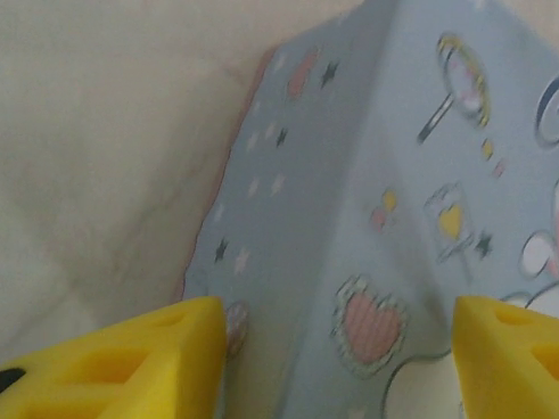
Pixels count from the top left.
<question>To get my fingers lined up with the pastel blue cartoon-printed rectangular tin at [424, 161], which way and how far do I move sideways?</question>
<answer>About 1.8 centimetres right.</answer>
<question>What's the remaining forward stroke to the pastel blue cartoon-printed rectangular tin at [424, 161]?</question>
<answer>1.5 centimetres.</answer>
